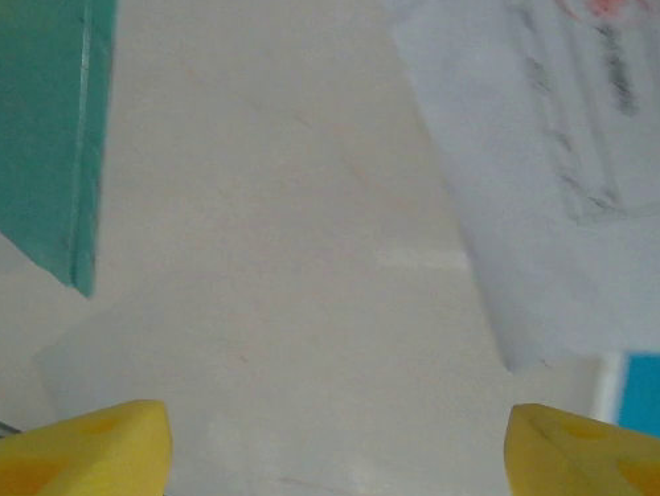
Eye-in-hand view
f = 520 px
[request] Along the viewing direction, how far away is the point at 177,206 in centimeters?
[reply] 21.3 centimetres.
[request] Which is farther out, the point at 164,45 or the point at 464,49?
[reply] The point at 164,45.
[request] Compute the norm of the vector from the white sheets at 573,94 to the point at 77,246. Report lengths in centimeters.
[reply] 24.0 centimetres.
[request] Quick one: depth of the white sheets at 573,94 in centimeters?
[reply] 12.0 centimetres.
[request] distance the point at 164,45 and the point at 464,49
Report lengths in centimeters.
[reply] 10.4 centimetres.
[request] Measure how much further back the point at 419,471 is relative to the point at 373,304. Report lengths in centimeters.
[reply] 3.0 centimetres.
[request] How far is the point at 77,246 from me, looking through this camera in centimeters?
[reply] 26.7 centimetres.
